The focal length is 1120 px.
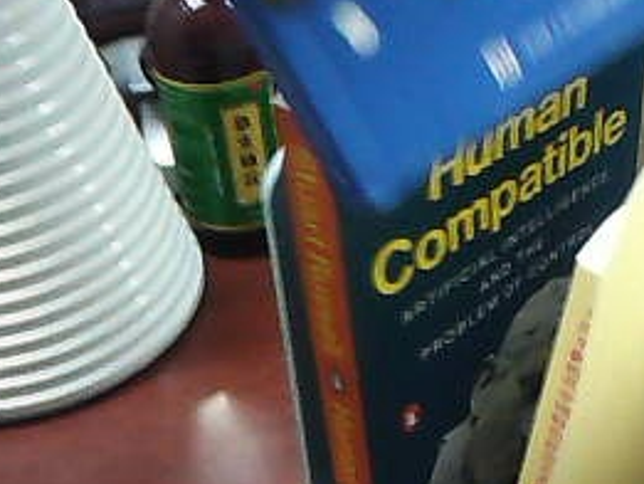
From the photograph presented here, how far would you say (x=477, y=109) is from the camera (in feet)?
0.865

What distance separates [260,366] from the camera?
0.538 metres

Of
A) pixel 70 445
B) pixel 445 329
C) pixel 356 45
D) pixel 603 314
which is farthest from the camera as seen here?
pixel 70 445

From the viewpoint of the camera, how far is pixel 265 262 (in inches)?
23.56

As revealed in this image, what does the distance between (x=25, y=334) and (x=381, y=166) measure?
0.289m

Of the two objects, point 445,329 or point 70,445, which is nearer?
point 445,329

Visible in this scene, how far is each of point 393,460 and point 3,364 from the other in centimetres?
21.4

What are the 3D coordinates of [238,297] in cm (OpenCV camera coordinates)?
(-4.2, 2.8, 57.9)

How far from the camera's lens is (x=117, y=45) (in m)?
0.736

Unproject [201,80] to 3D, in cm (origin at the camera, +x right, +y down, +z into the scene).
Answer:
(-5.6, -7.6, 53.4)

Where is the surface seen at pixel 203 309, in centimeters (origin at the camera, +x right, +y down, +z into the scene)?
(-5.9, 3.4, 57.5)

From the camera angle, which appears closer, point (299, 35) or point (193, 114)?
point (299, 35)

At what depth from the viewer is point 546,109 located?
333mm

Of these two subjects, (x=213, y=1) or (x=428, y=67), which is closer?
(x=428, y=67)

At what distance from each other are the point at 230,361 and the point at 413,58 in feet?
1.012

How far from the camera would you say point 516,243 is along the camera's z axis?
354 millimetres

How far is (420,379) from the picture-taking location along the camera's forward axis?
35.6 centimetres

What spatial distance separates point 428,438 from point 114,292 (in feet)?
0.650

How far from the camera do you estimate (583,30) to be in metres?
0.269

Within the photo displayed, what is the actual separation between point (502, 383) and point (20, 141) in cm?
22.4

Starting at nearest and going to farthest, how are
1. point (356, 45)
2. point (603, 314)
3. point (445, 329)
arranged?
point (603, 314), point (356, 45), point (445, 329)

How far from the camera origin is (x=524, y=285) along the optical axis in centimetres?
36.7

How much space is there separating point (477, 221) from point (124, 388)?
0.253 m
